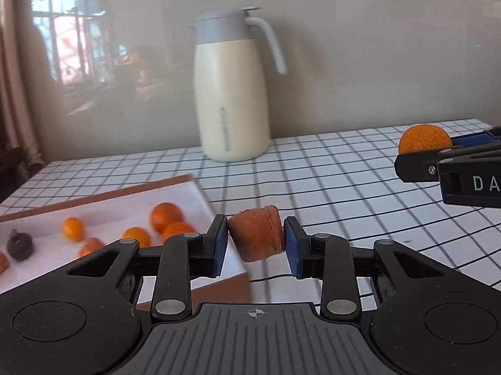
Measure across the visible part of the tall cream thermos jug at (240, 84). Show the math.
True size: about 27.1 cm
Endpoints: (235, 9), (246, 159)
Size in pixels = sqrt((246 - 235)^2 + (159 - 9)^2) = 150 px
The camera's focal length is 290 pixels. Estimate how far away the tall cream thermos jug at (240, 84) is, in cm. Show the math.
Distance from the camera = focal length * true size / size in pixels = 290 * 27.1 / 150 = 52.4 cm
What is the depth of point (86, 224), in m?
0.35
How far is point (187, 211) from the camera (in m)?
0.37
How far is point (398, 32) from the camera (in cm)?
59.8
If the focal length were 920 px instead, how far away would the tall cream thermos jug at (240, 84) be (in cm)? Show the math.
Distance from the camera = focal length * true size / size in pixels = 920 * 27.1 / 150 = 166.2 cm
